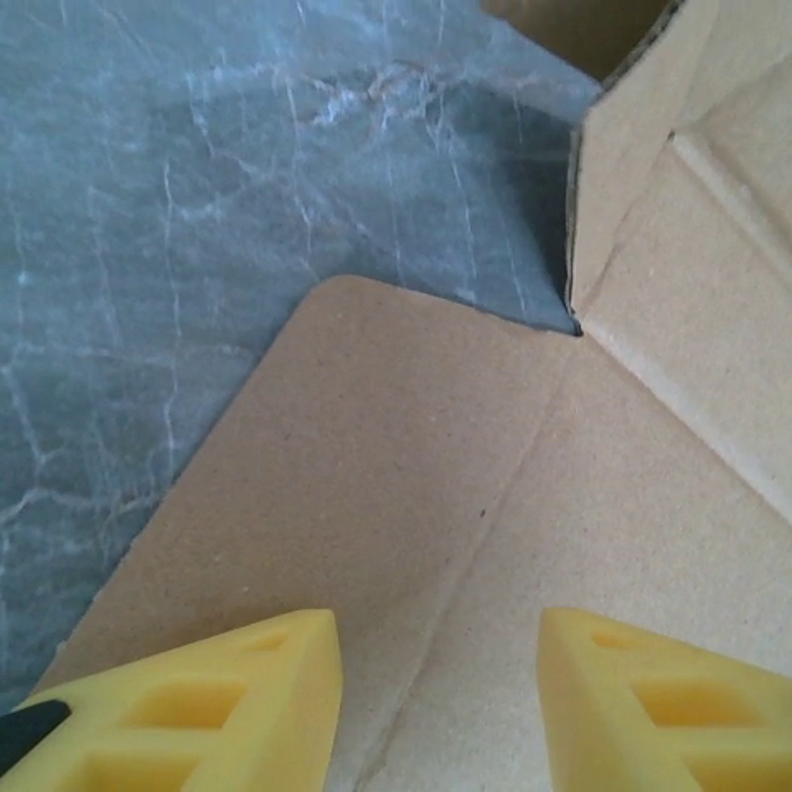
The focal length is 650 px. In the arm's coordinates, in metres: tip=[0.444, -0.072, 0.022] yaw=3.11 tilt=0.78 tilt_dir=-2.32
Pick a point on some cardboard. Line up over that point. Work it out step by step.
Cardboard: at (721, 471)
Where the gripper would land: (394, 621)
Gap right in the image: about 0.079 m
Gap up in the image: about 0.024 m
Image right, in the arm's axes = (cos(yaw), sin(yaw)) = (cos(3.11), sin(3.11)) = (-1.000, 0.032)
Image up, in the arm's axes = (-sin(yaw), cos(yaw)) = (-0.032, -1.000)
Move = gap right * image right + gap up * image up = 0.079 * (-1.000, 0.032) + 0.024 * (-0.032, -1.000) = (-0.080, -0.021) m
Target = tip + move = (0.444, -0.072) + (-0.080, -0.021) = (0.364, -0.093) m
Distance to move = sqrt((-0.080)^2 + (-0.021)^2) = 0.083 m
Lined up before the move (within 0.02 m)? 0.083 >= 0.02, so no
